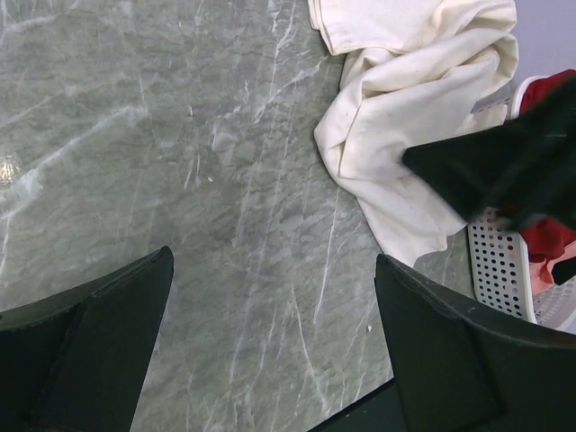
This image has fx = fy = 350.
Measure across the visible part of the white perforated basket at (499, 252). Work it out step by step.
Real span: about 19.7 cm
Edge pixels: (468, 241), (570, 323)
Span in the image = sqrt((570 - 468)^2 + (323 - 241)^2) = 131 px
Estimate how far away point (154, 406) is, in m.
0.261
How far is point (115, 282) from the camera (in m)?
0.103
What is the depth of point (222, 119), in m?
0.294
